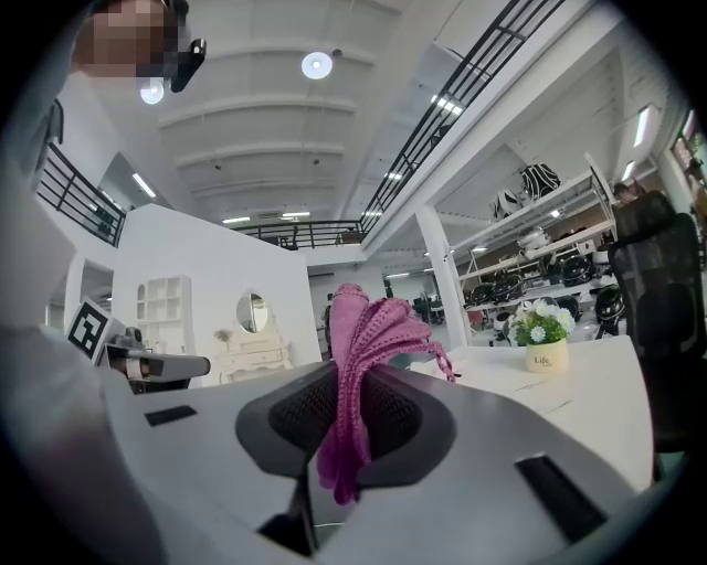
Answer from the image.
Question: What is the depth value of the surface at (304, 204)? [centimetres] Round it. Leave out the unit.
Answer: 711

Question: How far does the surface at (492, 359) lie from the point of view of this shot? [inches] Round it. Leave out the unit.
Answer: 18

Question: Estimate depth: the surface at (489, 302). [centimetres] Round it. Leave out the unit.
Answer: 165

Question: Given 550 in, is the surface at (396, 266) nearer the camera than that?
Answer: yes

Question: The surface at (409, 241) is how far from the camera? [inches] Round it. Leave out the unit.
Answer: 173

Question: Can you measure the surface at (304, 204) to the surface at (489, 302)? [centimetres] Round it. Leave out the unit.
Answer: 764

